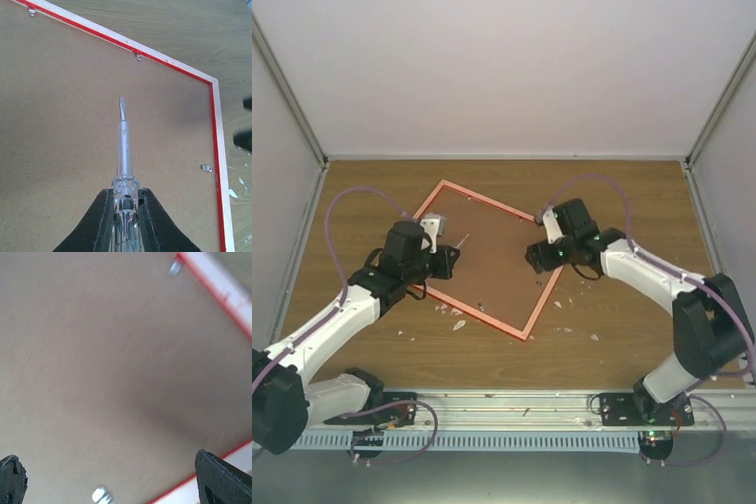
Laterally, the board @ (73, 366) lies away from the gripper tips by 3.1 centimeters left.
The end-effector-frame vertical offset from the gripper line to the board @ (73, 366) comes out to 0.3 centimeters up.
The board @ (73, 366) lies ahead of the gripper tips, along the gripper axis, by 11.4 centimeters.
